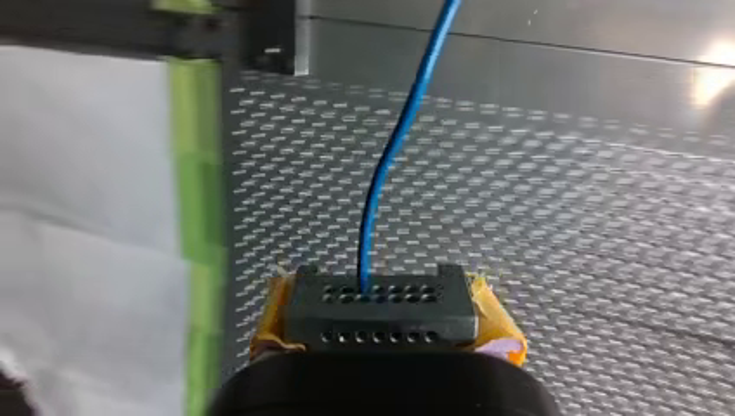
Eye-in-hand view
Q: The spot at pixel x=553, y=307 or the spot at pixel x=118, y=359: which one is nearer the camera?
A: spot at pixel x=553, y=307
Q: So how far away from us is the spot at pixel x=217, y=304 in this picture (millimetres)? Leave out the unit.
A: 588
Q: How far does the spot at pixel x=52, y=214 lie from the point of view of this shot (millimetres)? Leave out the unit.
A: 603
